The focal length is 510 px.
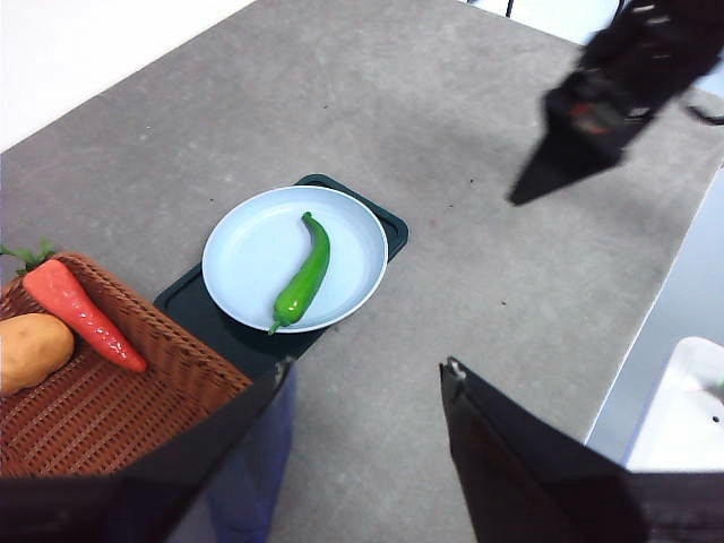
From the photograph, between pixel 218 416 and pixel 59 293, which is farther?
pixel 59 293

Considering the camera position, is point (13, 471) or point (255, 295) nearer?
point (13, 471)

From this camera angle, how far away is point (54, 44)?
688mm

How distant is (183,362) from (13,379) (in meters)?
0.15

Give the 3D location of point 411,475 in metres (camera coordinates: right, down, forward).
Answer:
(0.036, 0.178, 0.451)

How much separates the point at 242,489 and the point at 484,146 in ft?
2.19

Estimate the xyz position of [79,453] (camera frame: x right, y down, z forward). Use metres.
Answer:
(-0.253, 0.158, 0.449)

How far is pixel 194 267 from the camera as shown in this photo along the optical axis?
1.903 ft

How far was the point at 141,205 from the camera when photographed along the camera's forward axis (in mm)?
638

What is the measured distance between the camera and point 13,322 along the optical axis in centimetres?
46.3

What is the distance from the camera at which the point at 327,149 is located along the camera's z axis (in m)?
0.70

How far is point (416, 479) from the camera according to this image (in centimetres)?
45.0

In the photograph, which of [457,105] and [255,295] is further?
[457,105]

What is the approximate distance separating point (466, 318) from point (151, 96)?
1.857ft

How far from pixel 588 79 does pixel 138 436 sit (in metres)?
0.46

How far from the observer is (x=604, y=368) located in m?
0.51

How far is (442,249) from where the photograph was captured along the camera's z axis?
23.52 inches

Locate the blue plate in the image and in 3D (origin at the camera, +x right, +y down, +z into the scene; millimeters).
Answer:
(243, 255), at (-146, -20, 590)
